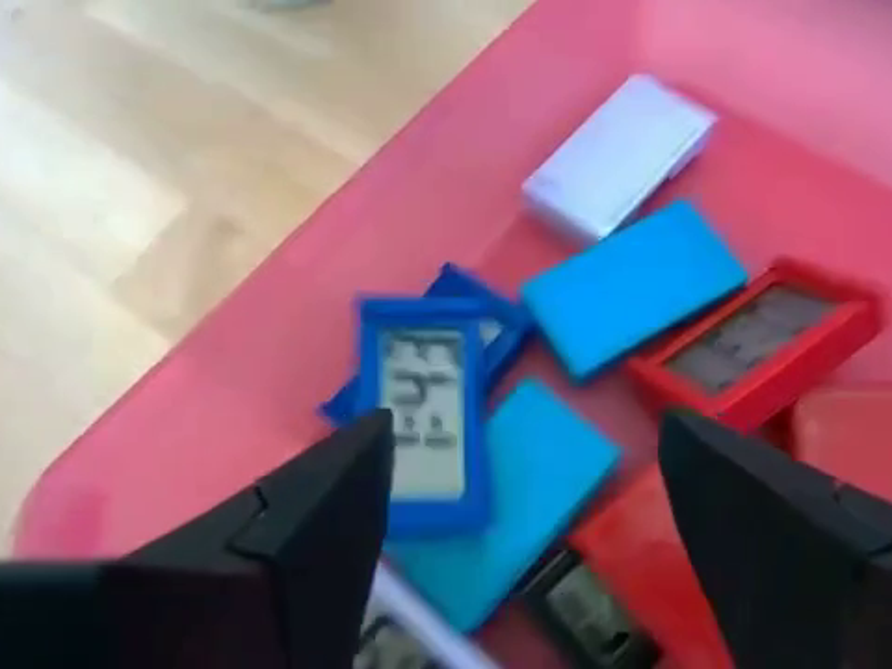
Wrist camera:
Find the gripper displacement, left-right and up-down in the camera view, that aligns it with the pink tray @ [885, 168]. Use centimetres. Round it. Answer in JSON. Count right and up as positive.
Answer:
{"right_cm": 13, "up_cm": 4}
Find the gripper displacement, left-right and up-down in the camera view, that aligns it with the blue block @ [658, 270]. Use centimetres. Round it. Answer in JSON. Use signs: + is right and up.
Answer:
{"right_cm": 4, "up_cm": 1}
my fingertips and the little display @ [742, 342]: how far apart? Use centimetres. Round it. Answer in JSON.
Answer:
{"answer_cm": 9}
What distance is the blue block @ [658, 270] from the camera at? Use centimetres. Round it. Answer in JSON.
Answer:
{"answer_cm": 18}
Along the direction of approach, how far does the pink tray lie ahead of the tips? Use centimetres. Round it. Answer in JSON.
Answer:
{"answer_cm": 11}
